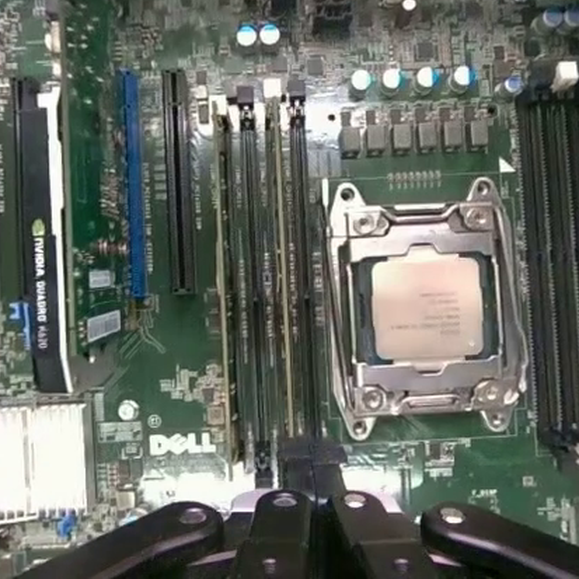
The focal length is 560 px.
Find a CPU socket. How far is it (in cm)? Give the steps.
Position in the image: (426, 334)
Endpoints: (418, 205), (431, 412)
Size in the image = √((431 − 418)² + (412 − 205)²) = 207 px
True size ≈ 8.3 cm
Distance from the camera = focal length × true size / size in the image = 560 × 8.3 / 207 = 22.5 cm
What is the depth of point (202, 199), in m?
0.23
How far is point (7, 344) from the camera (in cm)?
22.6
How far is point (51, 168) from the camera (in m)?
0.16
